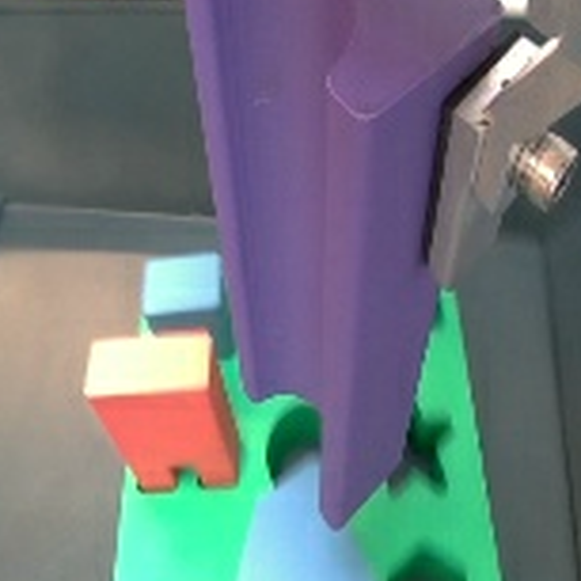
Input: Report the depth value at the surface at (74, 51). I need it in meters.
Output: 0.471 meters.
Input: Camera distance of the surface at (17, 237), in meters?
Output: 0.550 meters.
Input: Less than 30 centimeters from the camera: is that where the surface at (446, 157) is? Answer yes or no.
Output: Yes.
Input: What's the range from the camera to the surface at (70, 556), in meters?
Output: 0.425 meters.
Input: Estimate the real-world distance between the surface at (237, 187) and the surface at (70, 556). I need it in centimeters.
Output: 33.6 centimeters.
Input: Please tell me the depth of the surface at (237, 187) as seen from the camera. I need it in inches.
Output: 6.4 inches.
